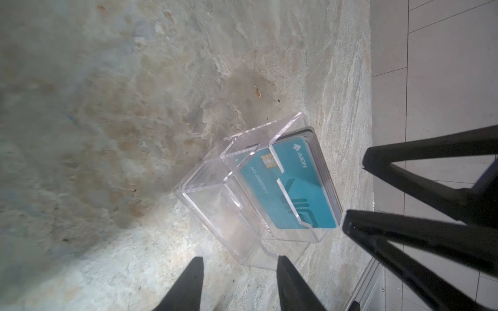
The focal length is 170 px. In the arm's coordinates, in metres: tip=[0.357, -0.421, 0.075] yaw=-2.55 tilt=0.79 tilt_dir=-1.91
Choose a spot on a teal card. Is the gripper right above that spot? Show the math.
Teal card: pixel (299, 178)
Spot straight below the gripper: (198, 230)
Gap right in the image ≈ 0.048 m
Gap up in the image ≈ 0.040 m
Image right, in the arm's axes = (cos(yaw), sin(yaw)) = (cos(-2.55), sin(-2.55)) = (-0.830, -0.558)
Image up, in the arm's axes = (-sin(yaw), cos(yaw)) = (0.558, -0.830)
Move = gap right * image right + gap up * image up = 0.048 * (-0.830, -0.558) + 0.040 * (0.558, -0.830) = (-0.018, -0.060) m
New position = tip + move = (0.357, -0.421) + (-0.018, -0.060) = (0.339, -0.481) m
Distance to move = sqrt((-0.018)^2 + (-0.060)^2) = 0.063 m
Lined up (within 0.02 m)? 0.063 >= 0.02, so no
